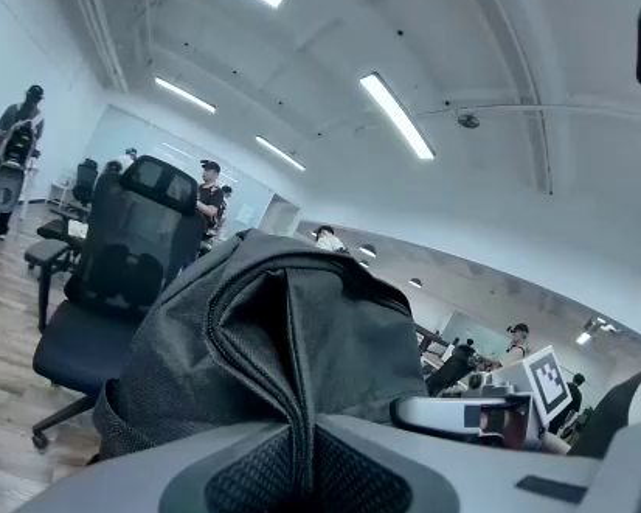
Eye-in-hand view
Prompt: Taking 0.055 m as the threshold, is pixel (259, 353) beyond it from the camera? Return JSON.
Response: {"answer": true}

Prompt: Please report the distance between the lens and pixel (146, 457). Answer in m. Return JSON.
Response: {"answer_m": 0.05}

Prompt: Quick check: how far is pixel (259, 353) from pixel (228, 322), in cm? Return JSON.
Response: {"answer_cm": 2}

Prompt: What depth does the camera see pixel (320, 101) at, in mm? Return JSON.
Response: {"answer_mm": 3958}

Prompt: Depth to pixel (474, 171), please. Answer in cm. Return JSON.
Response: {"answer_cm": 320}

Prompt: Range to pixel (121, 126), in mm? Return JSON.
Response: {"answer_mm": 3703}

